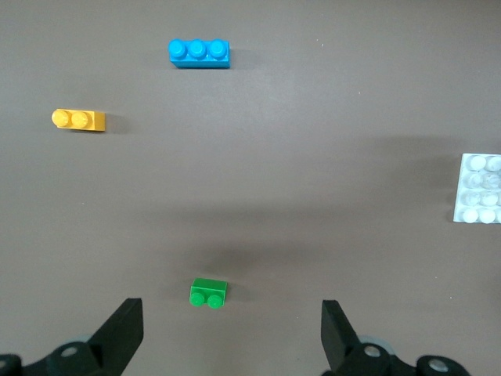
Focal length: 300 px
With fingers that open to 3.7 centimeters, is the green brick seen at x=209, y=293 too wide for the gripper to close around it?
(A) Yes
(B) No
Answer: (A) Yes
In the frame, which way do you look from the blue brick seen at x=200, y=53 to find the green brick seen at x=209, y=293: down or up?
(A) down
(B) up
Answer: (A) down
